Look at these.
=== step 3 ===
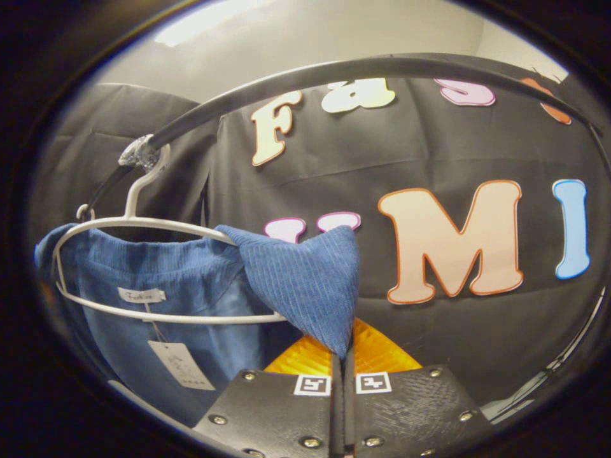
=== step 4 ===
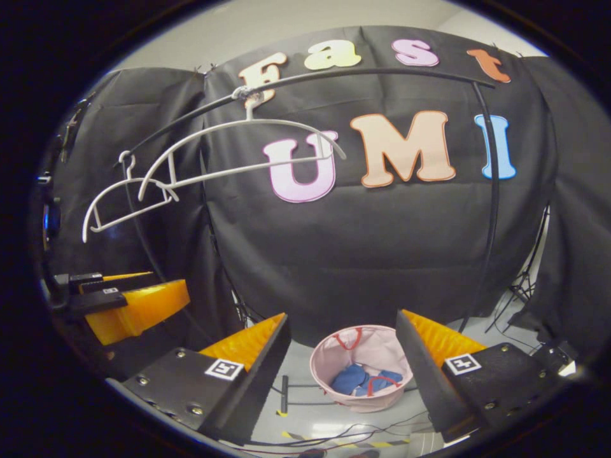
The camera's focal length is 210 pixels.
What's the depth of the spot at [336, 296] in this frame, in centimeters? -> 89.9 cm.
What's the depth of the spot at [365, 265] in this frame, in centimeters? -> 80.2 cm.
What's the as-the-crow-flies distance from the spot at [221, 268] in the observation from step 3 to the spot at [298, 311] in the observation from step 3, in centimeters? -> 8.2 cm.
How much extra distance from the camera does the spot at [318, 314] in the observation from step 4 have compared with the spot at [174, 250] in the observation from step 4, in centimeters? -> 17.4 cm.
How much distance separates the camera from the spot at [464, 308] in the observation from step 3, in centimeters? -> 33.9 cm.
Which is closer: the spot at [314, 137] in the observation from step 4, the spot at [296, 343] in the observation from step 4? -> The spot at [314, 137] in the observation from step 4.
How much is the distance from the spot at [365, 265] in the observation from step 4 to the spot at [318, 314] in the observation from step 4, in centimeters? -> 42.5 cm.
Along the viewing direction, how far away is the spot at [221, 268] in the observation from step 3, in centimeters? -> 15.5 cm.
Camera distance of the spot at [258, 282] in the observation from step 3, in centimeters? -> 12.3 cm.
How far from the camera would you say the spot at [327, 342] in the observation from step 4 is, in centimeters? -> 68.5 cm.
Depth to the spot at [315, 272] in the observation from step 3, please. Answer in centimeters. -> 11.8 cm.
